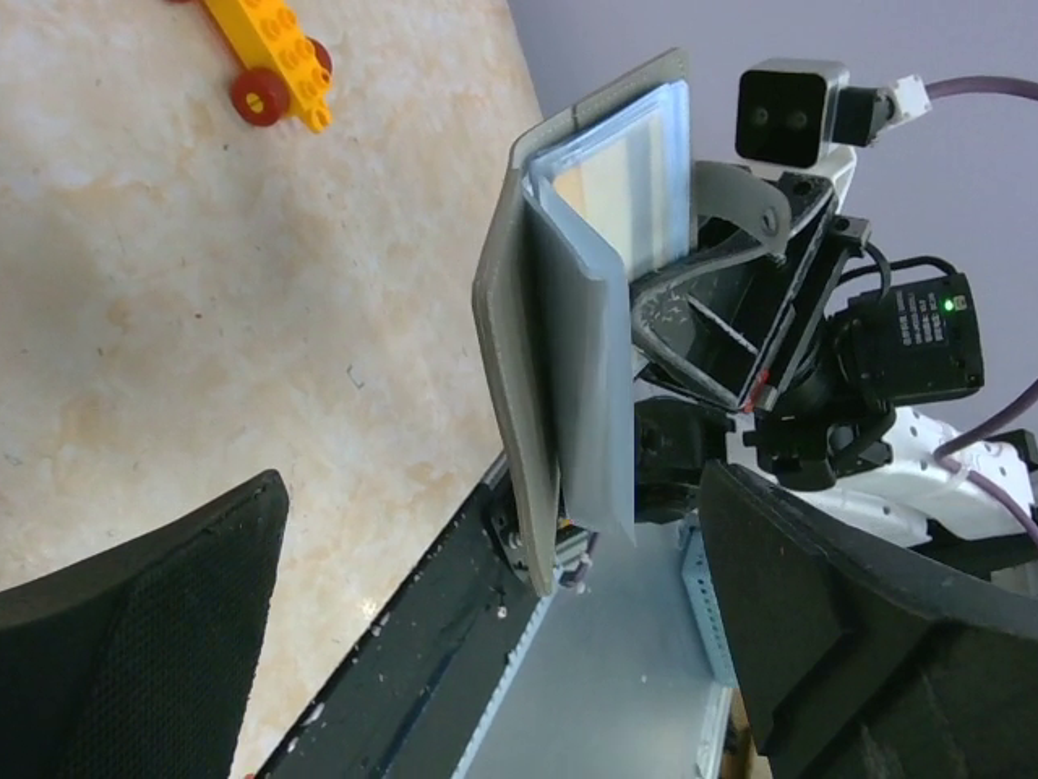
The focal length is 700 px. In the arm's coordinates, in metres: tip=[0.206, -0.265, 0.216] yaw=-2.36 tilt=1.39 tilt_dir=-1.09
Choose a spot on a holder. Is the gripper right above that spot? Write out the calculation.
Holder: at (566, 323)
Where the gripper would land: (29, 544)
Error right in the picture ≈ 0.007 m
Error up in the picture ≈ 0.037 m
Picture right, in the arm's axes = (cos(yaw), sin(yaw)) = (cos(-2.36), sin(-2.36)) = (-0.710, -0.704)
Picture up, in the arm's axes = (-sin(yaw), cos(yaw)) = (0.704, -0.710)
Move = error right · picture right + error up · picture up = 0.007 · (-0.710, -0.704) + 0.037 · (0.704, -0.710) = (0.021, -0.031) m
Goal = tip + move = (0.206, -0.265) + (0.021, -0.031) = (0.227, -0.296) m
Distance to move = √(0.021² + (-0.031)²) = 0.037 m
Lined up (within 0.02 m)? 0.037 ≥ 0.02, so no
